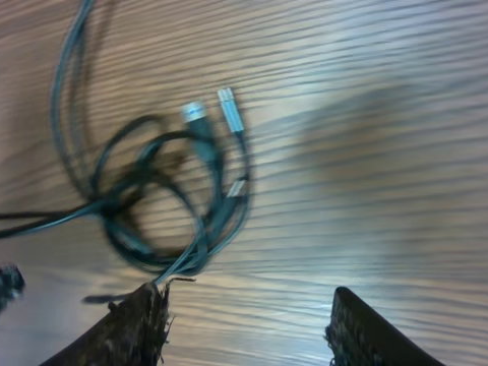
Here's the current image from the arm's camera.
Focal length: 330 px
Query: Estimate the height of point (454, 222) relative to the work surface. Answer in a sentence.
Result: It's 0.0 centimeters up.
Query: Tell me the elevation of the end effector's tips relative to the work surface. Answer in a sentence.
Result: The tips are 13.0 centimeters up.
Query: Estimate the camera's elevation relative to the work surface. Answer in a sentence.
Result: It's 20.8 centimeters up.
